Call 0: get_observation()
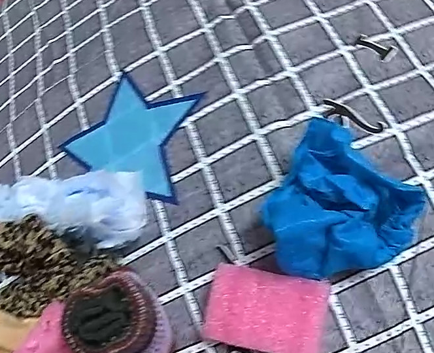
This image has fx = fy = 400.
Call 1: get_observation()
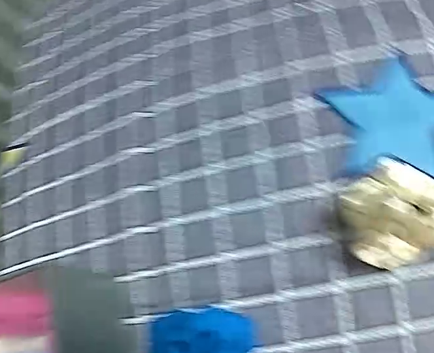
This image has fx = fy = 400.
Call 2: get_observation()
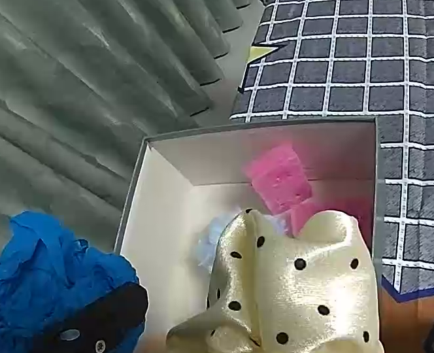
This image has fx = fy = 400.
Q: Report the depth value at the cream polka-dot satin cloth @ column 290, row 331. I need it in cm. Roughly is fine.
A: 8
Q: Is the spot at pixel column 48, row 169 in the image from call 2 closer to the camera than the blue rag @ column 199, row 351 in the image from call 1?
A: Nope.
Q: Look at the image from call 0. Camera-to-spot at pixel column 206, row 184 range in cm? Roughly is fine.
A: 28
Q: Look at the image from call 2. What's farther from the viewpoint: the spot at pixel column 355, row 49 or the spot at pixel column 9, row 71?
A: spot at pixel column 9, row 71
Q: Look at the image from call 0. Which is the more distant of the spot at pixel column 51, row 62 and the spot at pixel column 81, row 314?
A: spot at pixel column 51, row 62
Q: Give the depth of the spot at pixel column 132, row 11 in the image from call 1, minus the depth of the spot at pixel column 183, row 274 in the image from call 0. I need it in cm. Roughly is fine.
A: 21
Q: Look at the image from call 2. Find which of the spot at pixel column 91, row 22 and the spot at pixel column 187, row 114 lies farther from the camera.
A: spot at pixel column 187, row 114
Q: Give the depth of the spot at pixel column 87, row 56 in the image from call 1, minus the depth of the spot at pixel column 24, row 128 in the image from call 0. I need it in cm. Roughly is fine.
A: 11
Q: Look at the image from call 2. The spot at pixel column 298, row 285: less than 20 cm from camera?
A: Yep.
